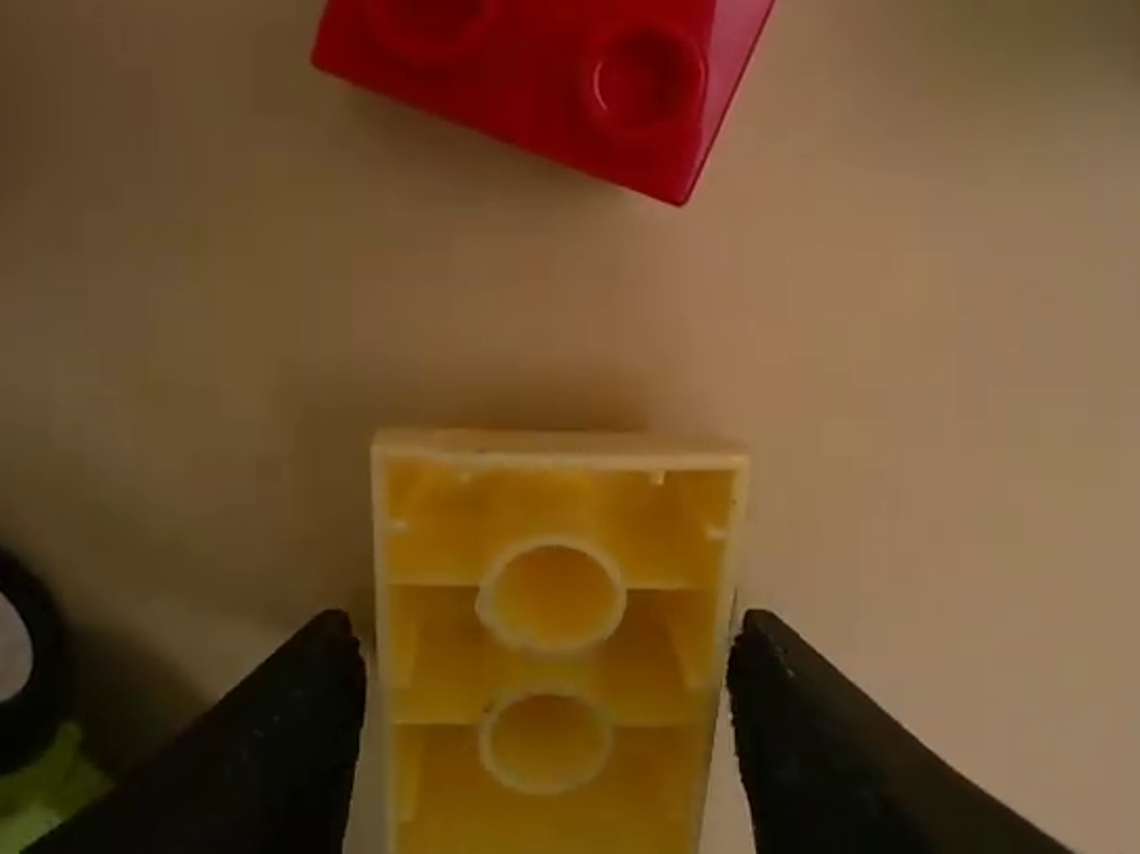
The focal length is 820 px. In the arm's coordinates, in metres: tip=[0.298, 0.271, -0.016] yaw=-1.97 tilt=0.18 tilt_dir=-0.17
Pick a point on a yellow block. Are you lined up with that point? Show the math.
Yellow block: pixel (552, 654)
Spot straight below the gripper: (542, 656)
Gap right in the image ≈ 0.002 m
Gap up in the image ≈ 0.008 m
Image right, in the arm's axes = (cos(yaw), sin(yaw)) = (cos(-1.97), sin(-1.97)) = (-0.389, -0.921)
Image up, in the arm's axes = (-sin(yaw), cos(yaw)) = (0.921, -0.389)
Move = gap right × image right + gap up × image up = 0.002 × (-0.389, -0.921) + 0.008 × (0.921, -0.389) = (0.007, -0.005) m
Target = tip + move = (0.298, 0.271) + (0.007, -0.005) = (0.305, 0.266) m
Length of the move = √(0.007² + (-0.005)²) = 0.009 m
Lined up (within 0.02 m)? 0.009 < 0.02, so yes
